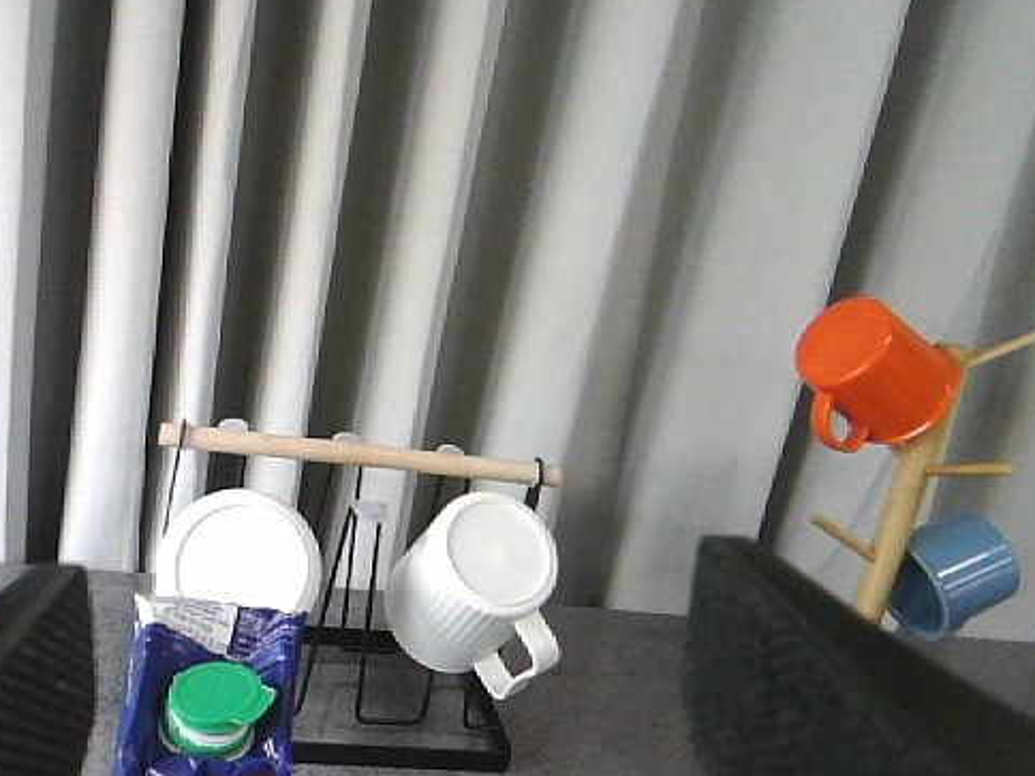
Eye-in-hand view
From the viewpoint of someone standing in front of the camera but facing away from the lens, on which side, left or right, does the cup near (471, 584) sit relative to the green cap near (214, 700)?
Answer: right
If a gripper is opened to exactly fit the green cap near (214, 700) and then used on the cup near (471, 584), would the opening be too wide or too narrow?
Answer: too narrow
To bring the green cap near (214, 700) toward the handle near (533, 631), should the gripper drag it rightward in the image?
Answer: yes
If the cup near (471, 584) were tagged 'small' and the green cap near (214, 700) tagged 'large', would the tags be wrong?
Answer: yes
